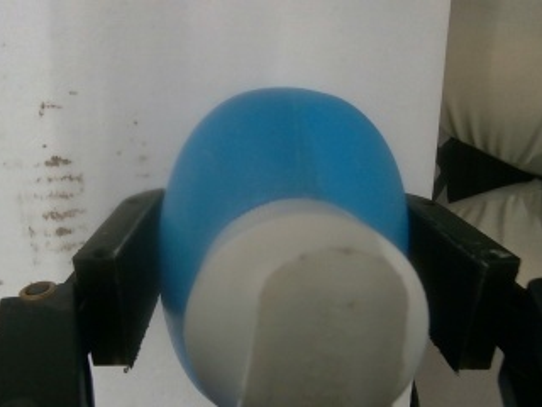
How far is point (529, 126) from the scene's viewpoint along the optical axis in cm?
37.5

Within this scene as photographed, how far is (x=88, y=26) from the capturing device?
0.21 m

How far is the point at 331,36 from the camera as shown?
0.718ft

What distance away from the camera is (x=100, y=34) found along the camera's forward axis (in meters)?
0.21

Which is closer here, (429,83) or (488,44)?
(429,83)

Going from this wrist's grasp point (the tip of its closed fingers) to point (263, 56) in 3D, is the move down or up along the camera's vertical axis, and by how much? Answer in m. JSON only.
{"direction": "up", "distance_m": 0.094}

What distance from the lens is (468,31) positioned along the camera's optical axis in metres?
0.34

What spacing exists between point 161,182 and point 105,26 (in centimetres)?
9.7

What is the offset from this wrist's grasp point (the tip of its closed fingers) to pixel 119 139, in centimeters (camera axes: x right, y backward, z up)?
(-9.4, -10.6, 4.7)

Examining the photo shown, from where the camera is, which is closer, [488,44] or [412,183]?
[412,183]

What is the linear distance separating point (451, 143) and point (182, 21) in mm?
405

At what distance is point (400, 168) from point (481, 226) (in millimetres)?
252

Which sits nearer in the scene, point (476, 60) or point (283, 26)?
point (283, 26)

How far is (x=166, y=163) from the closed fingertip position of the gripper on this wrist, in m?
0.13

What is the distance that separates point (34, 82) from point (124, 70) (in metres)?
0.06

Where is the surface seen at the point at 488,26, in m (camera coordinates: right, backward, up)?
(0.191, -0.338, 0.156)

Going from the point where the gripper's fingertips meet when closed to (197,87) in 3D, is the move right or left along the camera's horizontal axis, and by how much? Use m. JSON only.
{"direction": "left", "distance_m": 0.045}

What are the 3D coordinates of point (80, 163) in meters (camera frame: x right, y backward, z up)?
(-0.119, -0.221, 0.025)

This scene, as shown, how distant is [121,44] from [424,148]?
0.20 metres

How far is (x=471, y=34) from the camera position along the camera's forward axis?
340 mm

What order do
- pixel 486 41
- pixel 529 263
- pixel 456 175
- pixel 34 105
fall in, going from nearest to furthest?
pixel 34 105 < pixel 486 41 < pixel 529 263 < pixel 456 175

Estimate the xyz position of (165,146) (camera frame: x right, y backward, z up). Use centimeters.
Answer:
(-6.6, -22.3, 3.5)

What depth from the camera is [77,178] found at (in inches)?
8.77

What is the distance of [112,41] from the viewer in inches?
8.21

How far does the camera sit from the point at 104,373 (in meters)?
0.25

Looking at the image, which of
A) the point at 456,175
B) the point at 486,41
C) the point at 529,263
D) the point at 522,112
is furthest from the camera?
the point at 456,175

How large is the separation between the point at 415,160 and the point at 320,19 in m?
0.10
